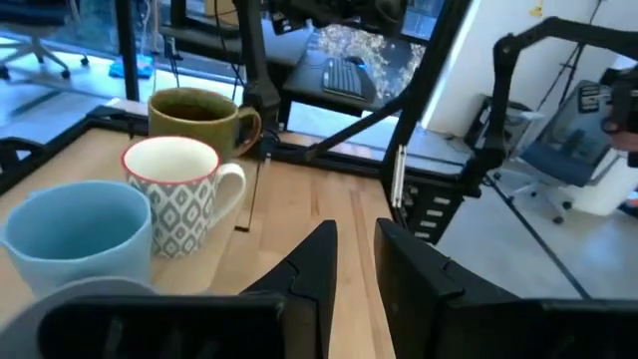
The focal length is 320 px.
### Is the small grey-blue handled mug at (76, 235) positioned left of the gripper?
Yes.

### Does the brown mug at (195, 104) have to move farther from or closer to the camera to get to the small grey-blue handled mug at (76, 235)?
Closer.

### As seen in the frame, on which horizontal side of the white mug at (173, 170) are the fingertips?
Right.

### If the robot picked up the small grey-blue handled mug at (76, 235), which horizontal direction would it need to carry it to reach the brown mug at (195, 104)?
Right.

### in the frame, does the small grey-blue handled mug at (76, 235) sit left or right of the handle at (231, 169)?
Left.

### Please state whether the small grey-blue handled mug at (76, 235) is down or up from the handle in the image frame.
Down.

